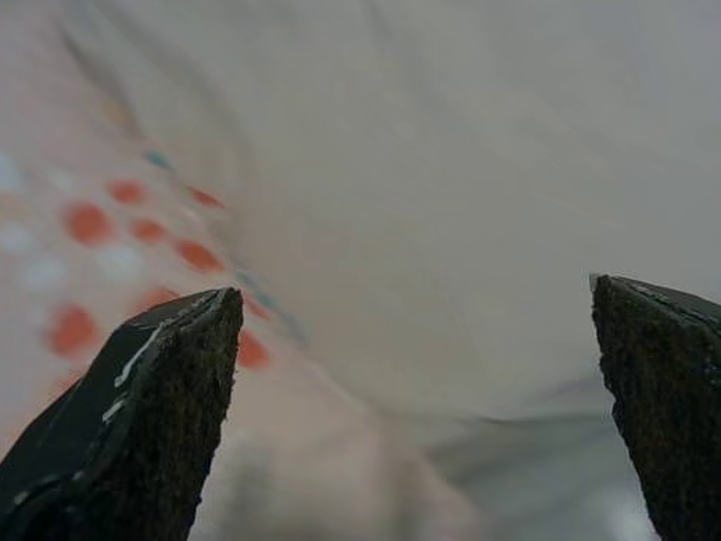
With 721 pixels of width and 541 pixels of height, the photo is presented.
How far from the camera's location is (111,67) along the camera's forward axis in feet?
1.966

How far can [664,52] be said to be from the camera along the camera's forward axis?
1.418 ft

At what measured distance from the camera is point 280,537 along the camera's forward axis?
263 millimetres

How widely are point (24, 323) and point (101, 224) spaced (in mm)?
71

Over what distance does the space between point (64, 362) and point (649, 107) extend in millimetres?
428

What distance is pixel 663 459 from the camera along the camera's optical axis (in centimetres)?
8.3

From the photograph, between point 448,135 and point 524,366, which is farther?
point 448,135

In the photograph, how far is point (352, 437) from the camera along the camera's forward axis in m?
0.275

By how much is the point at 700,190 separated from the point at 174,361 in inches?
16.15

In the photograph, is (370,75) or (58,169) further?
(370,75)

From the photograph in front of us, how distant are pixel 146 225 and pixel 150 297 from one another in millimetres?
62

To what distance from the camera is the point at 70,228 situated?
33.3 cm

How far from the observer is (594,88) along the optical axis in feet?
1.433

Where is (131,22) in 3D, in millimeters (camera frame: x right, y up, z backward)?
(-260, 279, -623)

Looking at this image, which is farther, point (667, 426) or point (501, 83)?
point (501, 83)

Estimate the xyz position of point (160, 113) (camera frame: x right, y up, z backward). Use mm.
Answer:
(-201, 156, -555)

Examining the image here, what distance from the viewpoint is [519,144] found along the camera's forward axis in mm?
436

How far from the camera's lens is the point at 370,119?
482mm

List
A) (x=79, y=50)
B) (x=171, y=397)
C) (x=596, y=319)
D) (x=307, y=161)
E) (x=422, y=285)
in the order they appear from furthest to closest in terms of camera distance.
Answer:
(x=79, y=50)
(x=307, y=161)
(x=422, y=285)
(x=596, y=319)
(x=171, y=397)

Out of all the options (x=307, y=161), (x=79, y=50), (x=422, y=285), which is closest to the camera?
(x=422, y=285)

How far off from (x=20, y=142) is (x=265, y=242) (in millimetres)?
186

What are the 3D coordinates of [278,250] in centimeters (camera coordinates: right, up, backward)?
(-6.8, 1.6, -45.7)
